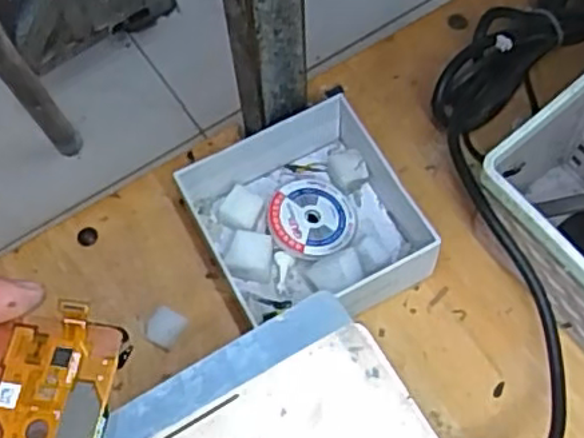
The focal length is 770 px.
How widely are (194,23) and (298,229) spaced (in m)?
1.08

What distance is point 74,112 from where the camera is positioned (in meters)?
1.35

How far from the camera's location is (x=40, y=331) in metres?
0.25

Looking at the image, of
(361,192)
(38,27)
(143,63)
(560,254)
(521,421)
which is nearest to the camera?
(560,254)

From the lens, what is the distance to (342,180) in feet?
1.39

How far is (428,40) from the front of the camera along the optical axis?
0.48 meters

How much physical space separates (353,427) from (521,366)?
171mm

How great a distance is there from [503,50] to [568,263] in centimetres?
14.4

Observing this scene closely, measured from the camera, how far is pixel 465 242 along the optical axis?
0.42 meters

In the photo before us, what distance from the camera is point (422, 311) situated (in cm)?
40.7

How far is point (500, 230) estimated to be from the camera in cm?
37.1

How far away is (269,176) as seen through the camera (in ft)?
1.46

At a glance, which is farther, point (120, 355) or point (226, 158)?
point (226, 158)

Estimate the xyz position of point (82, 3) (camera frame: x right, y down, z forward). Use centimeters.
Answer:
(-30.2, -31.1, 111.2)

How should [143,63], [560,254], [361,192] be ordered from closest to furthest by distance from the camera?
[560,254], [361,192], [143,63]

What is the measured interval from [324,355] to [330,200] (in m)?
0.17

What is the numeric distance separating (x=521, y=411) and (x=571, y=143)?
0.467 ft

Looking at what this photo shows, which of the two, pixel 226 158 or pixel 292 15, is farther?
pixel 226 158

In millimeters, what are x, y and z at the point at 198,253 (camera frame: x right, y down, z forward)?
(-52, 19, 430)

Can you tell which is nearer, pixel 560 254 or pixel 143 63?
pixel 560 254

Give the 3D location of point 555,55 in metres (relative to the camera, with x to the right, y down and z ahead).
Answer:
(0.160, -0.100, 0.462)

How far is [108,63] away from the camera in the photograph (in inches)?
52.97

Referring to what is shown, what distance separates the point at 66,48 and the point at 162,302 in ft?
2.69
